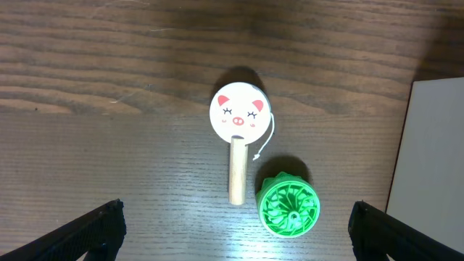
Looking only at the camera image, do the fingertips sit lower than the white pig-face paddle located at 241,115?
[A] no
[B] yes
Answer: B
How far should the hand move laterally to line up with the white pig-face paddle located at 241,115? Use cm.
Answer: right by 0.6 centimeters
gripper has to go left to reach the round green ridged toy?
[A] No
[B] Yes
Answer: A
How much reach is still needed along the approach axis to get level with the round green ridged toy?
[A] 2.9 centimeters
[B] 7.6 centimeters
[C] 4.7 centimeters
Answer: B
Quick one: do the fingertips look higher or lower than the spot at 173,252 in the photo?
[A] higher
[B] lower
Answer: A
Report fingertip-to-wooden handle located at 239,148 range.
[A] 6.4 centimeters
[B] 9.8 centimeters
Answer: B
